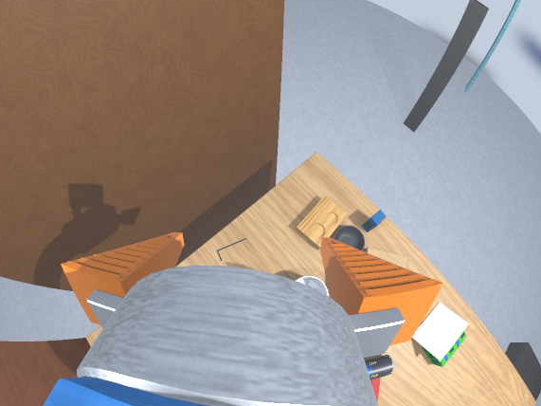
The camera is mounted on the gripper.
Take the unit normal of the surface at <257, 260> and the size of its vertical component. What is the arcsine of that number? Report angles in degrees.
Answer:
90°
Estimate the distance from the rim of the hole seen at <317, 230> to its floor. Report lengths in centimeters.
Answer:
0.5 cm
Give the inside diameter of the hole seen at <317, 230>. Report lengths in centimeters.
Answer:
3.7 cm
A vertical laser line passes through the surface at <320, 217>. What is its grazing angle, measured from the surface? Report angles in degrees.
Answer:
89°
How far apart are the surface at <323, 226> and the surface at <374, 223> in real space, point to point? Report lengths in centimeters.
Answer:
12.0 cm
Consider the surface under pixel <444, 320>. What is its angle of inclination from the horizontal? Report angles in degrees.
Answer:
37°
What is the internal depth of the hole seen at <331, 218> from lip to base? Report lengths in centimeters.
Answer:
0.4 cm
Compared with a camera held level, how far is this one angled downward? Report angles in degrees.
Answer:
68°
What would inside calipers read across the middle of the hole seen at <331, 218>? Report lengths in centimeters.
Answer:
3.0 cm
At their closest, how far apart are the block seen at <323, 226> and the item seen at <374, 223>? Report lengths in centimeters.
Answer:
4.9 cm
